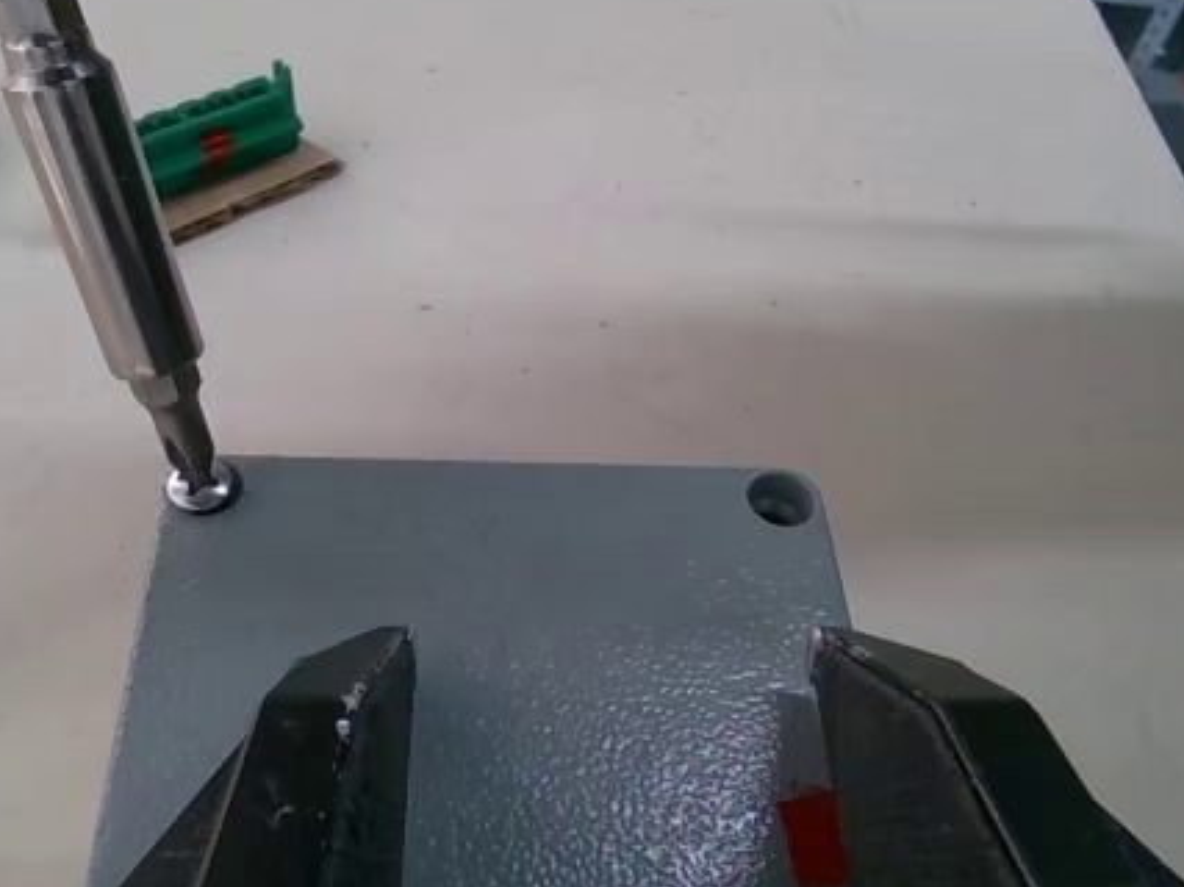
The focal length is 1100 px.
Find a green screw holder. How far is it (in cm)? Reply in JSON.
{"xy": [223, 134], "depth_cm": 21.7}
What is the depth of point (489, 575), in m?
0.109
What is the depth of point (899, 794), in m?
0.080
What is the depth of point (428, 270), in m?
0.218
